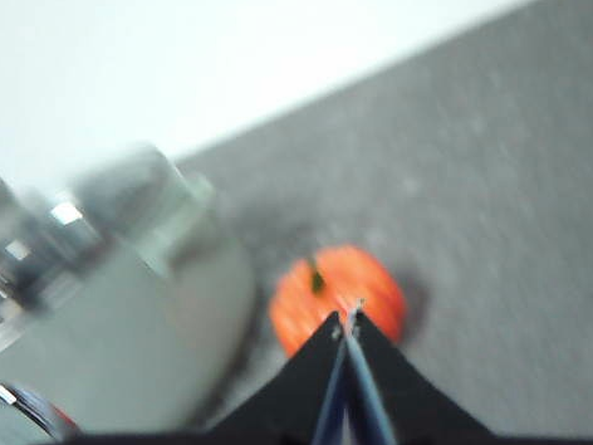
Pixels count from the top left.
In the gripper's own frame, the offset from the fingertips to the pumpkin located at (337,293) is 5 mm left, 91 mm down and 179 mm forward.
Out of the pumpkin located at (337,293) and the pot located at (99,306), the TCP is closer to the pumpkin.
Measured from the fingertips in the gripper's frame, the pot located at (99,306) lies 141 mm left, 94 mm down and 171 mm forward.
